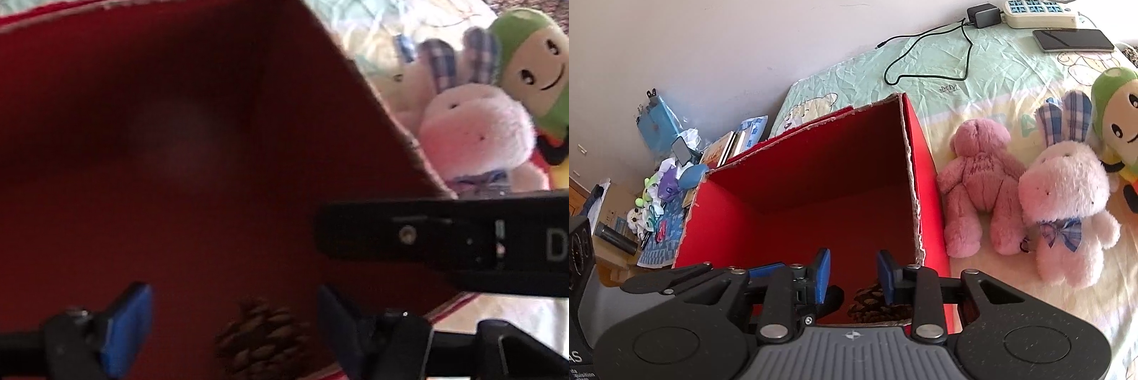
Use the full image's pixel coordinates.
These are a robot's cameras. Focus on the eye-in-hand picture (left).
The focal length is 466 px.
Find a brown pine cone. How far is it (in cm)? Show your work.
Position in the image: (261, 348)
Edge pixels: (216, 357), (307, 334)
Size in the image = sqrt((307 - 216)^2 + (357 - 334)^2) = 94 px
Physical size: about 4.8 cm
Depth = focal length * physical size / size in the image = 466 * 4.8 / 94 = 23.8 cm
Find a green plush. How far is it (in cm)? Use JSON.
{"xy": [547, 77], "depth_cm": 28.0}
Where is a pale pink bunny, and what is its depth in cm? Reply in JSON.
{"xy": [474, 134], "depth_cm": 25.4}
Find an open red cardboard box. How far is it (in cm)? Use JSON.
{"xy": [27, 152], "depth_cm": 26.6}
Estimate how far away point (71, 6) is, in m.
0.207
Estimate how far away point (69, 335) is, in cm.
8.9
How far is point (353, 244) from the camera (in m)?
0.131
